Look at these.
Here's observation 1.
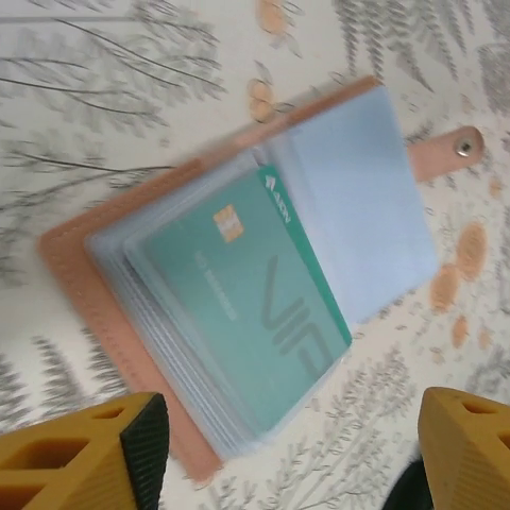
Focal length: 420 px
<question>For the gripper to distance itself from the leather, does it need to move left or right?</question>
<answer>left</answer>
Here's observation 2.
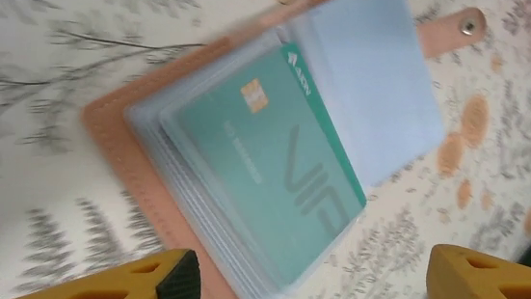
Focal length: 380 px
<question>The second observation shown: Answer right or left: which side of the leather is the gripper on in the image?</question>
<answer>left</answer>
